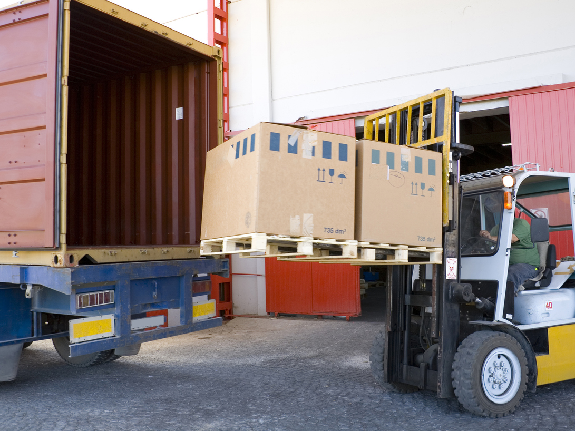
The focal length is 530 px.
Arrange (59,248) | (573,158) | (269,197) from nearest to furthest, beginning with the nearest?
(269,197) < (59,248) < (573,158)

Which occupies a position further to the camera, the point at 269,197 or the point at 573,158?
the point at 573,158

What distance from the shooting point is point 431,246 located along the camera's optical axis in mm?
3822

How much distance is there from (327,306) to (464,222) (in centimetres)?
476

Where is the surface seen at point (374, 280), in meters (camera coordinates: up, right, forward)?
(-1.85, 2.47, 15.06)

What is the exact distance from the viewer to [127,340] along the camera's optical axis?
4.33 m

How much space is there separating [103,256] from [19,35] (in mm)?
1919

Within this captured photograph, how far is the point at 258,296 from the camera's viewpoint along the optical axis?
9669 millimetres

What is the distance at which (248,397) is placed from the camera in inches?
180

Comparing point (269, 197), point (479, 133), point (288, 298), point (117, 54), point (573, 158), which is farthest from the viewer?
point (479, 133)

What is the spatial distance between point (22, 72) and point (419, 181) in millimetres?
3207

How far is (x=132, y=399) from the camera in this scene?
4581mm

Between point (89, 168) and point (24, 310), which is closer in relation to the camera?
point (24, 310)

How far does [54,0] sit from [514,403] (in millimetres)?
4666

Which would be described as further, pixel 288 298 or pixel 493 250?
pixel 288 298

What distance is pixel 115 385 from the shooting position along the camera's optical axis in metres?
5.05

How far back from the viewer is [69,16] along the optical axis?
4.00 meters

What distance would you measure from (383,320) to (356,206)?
5.57 meters

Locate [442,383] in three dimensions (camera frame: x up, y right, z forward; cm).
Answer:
(-126, 116, 398)

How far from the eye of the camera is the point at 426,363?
4.26 metres

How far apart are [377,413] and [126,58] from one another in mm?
4557

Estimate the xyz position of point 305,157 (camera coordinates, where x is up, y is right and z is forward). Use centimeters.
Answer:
(37, 12, 343)

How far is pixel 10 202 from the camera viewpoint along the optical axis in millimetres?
4168
